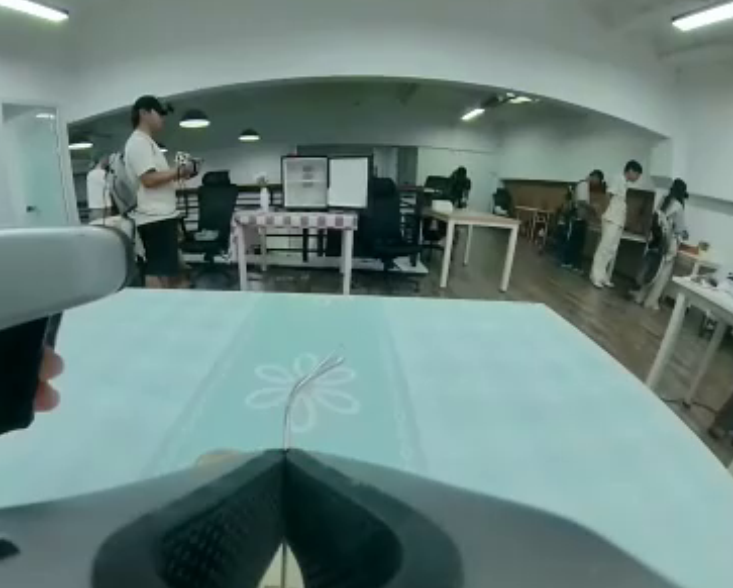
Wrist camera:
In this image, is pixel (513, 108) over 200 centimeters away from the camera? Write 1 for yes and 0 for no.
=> 1
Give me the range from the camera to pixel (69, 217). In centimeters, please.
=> 273.6 centimeters.
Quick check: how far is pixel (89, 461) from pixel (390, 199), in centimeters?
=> 315.6 centimeters.
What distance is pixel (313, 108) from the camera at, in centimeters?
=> 457.1 centimeters.
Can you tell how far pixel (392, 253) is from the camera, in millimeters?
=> 2885 millimeters.
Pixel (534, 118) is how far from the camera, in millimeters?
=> 5173 millimeters.
